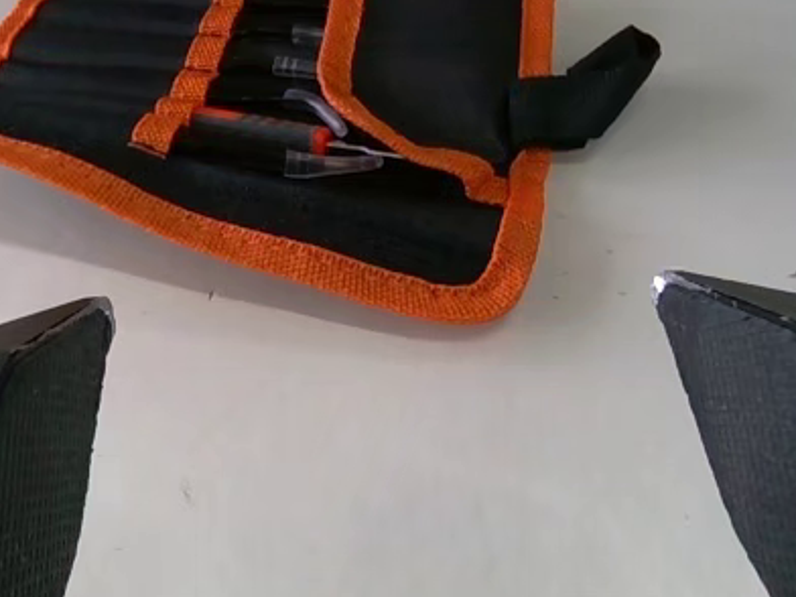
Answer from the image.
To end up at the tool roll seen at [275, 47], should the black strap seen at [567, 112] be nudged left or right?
left
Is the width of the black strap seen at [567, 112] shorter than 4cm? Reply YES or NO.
YES
